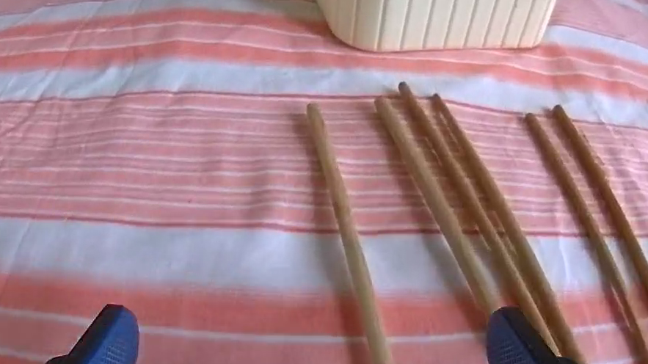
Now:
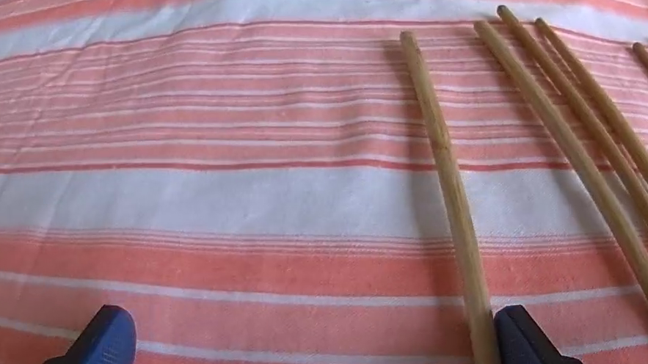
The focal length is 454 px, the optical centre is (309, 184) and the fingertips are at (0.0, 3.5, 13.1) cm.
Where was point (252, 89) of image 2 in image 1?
[180, 155]
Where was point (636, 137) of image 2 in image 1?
[507, 205]
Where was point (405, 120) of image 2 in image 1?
[304, 189]
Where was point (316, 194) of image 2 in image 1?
[226, 250]
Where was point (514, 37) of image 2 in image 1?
[408, 112]
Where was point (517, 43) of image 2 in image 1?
[410, 118]
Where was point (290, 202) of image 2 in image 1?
[205, 256]
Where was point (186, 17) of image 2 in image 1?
[128, 79]
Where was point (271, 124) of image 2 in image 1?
[194, 188]
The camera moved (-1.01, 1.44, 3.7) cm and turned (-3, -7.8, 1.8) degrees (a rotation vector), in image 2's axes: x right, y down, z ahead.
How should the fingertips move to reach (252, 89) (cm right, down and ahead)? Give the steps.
Same point in image 1: (180, 155)
Lens distortion: small
Without the rotation = (180, 155) rotated by (3, 7.8, -1.8) degrees = (243, 135)
Disparity in y = 135 - 89 = 46 px
Pixels from centre = 135 - 184 = -49 px
Depth = (focal length * move down - pixels from centre * move ahead) / disparity = (454 * 1.44 - (-49) * 3.7) / 46 = (653.76 - (-181.3)) / 46 = 835.06 / 46 = 18.2 cm
Right of the camera = (x - centre x) * depth / focal length = (252 - 309) * 18.2 / 454 = -2.3 cm
Down from the camera = (y - centre y) * depth / focal length = (89 - 184) * 18.2 / 454 = -3.8 cm
From the fingertips = (right, down, depth) - fingertips = (-2.3, -3.8, 18.2) - (0.0, 3.5, 13.1) = (-2.3, -7.3, 5.1) cm
Is that point where the fingertips would close? no
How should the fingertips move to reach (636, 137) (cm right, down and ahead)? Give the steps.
Same point in image 1: (507, 205)
Lens distortion: too large to triangulate
Estimated depth ~ 13.7 cm
Right of the camera ~ 12.2 cm
Down from the camera ~ -1.8 cm
From the fingertips = (right, down, depth) - fingertips = (12.2, -1.8, 13.7) - (0.0, 3.5, 13.1) = (12.2, -5.3, 0.6) cm
Is that point where the fingertips would close? no
